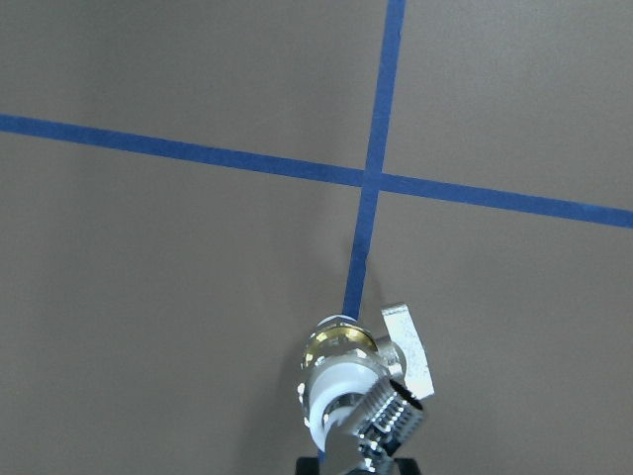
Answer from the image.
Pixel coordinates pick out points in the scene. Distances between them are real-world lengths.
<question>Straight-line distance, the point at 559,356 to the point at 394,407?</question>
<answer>I'd say 0.175 meters.</answer>
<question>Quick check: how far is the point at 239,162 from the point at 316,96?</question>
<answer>Somewhere around 0.057 meters.</answer>
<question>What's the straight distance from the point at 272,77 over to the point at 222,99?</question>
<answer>Estimated: 0.031 meters.</answer>
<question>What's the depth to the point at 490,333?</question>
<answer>Somewhere near 0.265 meters.</answer>
